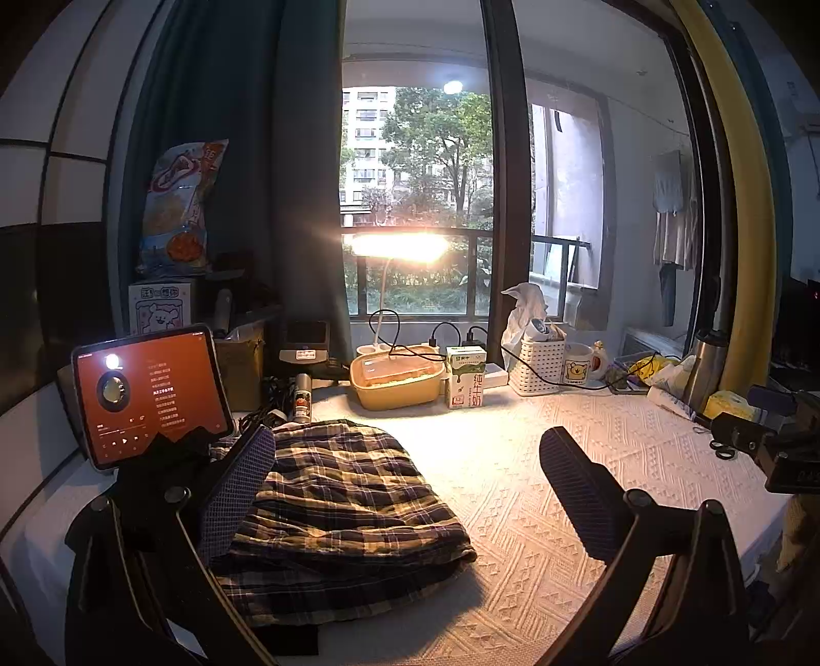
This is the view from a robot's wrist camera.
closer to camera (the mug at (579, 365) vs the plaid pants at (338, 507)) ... The plaid pants.
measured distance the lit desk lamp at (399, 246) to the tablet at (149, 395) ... 45.2 cm.
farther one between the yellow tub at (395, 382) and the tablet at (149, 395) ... The yellow tub.
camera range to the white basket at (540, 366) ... 58.5 cm.
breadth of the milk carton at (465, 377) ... 6.8 cm.
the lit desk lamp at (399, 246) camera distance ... 49.3 cm.
